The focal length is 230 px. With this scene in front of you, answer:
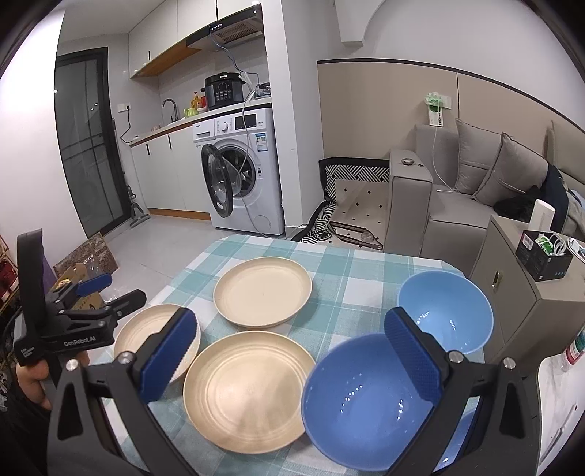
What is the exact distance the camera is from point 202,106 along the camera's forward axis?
1.671 metres

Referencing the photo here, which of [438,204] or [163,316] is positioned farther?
[438,204]

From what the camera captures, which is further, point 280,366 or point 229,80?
point 229,80

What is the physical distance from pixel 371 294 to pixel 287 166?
3.363 ft

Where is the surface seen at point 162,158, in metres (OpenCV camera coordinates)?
(-1.177, -0.777, 1.714)

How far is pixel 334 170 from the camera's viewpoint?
166.4 cm

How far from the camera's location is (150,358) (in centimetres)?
6.4

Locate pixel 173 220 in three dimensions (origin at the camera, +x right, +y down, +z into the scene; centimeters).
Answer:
(-116.6, -21.9, 200.7)

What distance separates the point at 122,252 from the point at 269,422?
6.625 ft

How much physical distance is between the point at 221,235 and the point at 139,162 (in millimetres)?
1376

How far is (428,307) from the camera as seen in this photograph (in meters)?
0.322

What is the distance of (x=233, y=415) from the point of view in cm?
23.5

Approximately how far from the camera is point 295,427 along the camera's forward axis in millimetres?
209

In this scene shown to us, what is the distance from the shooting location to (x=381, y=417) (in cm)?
20.2

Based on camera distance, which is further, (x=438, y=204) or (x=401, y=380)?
(x=438, y=204)

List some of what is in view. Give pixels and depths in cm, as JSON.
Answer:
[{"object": "grey sofa", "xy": [475, 190], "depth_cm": 98.5}, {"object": "washing machine", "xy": [241, 172], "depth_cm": 135.0}]

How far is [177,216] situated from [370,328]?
2.195m

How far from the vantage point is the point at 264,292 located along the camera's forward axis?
1.482 feet
